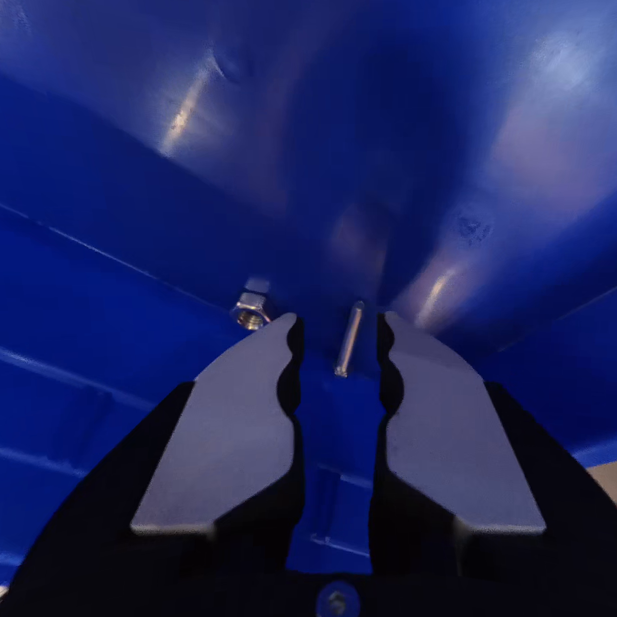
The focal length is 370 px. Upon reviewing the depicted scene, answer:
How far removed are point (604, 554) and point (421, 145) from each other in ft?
0.318

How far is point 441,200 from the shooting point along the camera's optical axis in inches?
4.36

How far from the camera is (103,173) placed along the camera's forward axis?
13.1 cm

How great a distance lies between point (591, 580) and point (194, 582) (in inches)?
2.25

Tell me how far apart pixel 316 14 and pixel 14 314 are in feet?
0.415

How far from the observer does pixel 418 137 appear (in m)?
0.101

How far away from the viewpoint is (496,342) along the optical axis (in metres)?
0.147

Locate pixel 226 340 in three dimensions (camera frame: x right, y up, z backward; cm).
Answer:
(-3.4, -1.5, -16.2)

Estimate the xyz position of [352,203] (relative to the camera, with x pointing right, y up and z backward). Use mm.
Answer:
(14, 32, -118)

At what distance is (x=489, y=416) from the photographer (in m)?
0.077

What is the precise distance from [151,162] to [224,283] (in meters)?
0.049

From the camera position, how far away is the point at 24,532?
10.8 centimetres

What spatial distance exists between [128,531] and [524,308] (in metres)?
0.135

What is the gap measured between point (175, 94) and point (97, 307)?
0.080 meters

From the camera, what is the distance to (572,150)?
0.093m

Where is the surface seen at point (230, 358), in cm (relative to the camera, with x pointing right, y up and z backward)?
(-2.1, -1.4, -10.3)

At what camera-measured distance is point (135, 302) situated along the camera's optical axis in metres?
0.153

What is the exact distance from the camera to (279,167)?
0.116 metres
